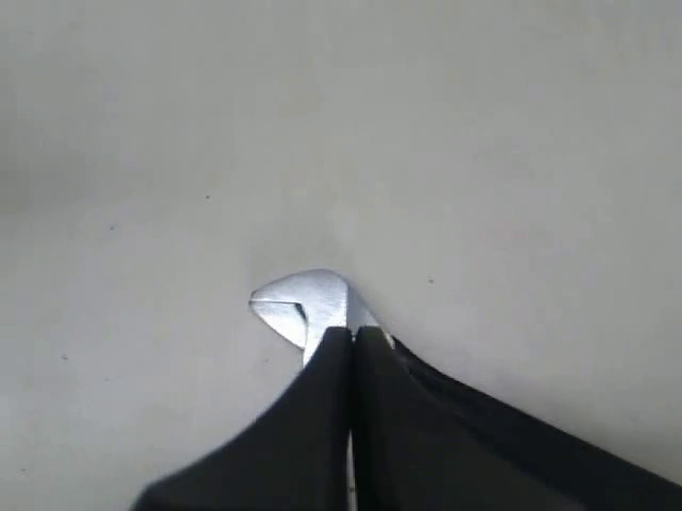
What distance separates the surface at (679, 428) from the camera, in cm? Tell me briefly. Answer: 19.7 cm, roughly.
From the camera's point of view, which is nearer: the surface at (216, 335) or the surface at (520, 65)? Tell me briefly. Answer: That would be the surface at (216, 335).
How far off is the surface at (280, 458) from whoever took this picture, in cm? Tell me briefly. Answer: It's about 6.5 cm away.
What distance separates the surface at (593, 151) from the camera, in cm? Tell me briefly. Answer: Approximately 23.7 cm.
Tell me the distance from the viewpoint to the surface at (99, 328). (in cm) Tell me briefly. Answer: Roughly 21.3 cm.
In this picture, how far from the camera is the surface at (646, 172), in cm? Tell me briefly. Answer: 23.3 cm or so.
